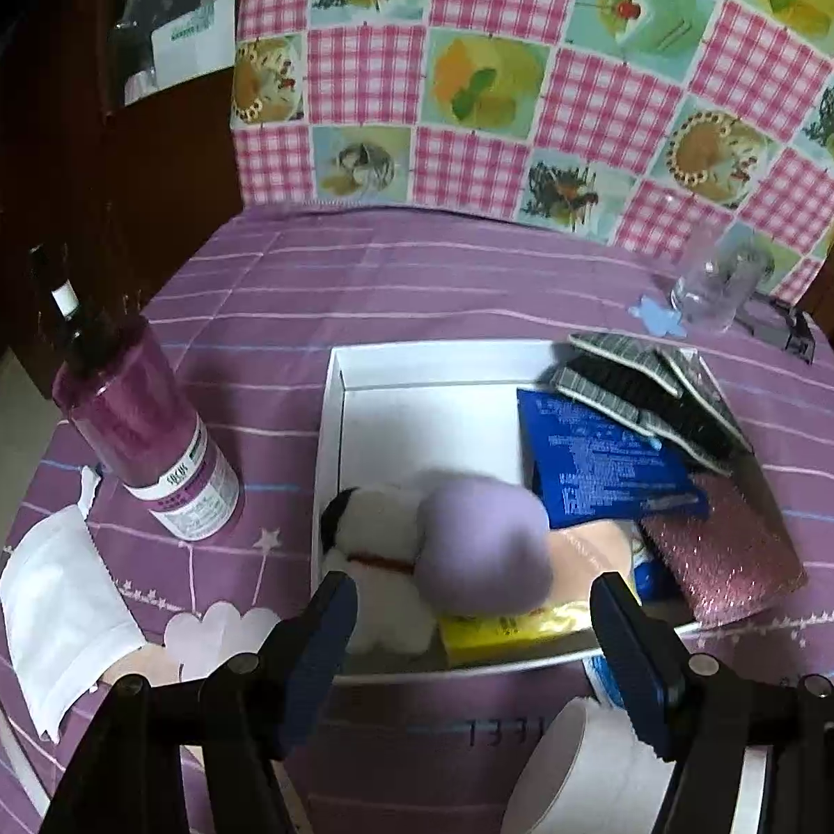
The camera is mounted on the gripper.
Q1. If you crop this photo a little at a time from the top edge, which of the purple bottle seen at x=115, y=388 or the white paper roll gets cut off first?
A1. The purple bottle.

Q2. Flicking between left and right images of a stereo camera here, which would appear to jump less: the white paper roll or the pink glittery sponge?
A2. The pink glittery sponge.

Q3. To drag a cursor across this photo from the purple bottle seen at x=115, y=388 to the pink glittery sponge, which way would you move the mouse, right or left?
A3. Right.

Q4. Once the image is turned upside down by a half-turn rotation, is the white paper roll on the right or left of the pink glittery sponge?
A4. Right.

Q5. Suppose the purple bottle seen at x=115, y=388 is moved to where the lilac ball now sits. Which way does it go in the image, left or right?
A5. Right.

